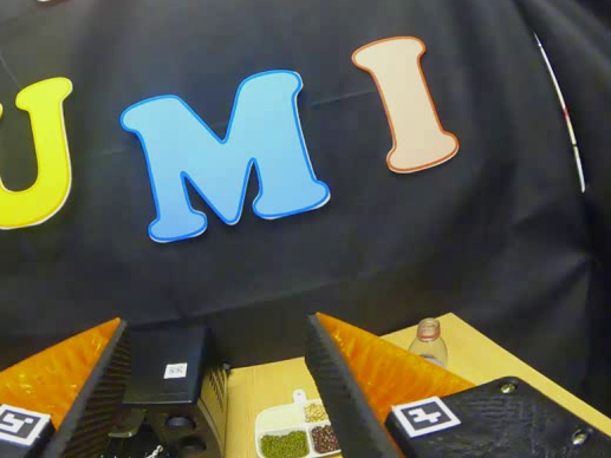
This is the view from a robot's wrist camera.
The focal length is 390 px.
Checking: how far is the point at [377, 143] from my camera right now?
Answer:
Approx. 0.687 m
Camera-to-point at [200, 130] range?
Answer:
Approx. 0.615 m
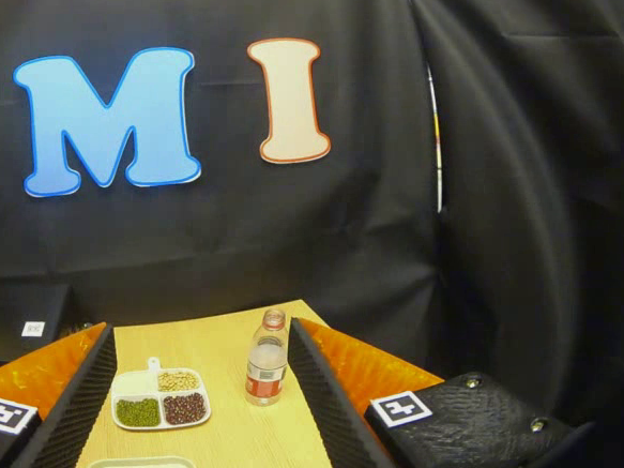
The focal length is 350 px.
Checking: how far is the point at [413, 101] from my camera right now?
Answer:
Approx. 0.771 m
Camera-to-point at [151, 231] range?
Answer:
Approx. 0.600 m
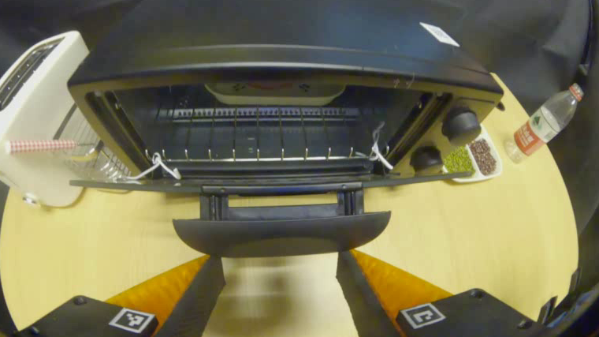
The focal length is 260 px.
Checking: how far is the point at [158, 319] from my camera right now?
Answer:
Approx. 0.073 m
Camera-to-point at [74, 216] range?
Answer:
Approx. 0.227 m
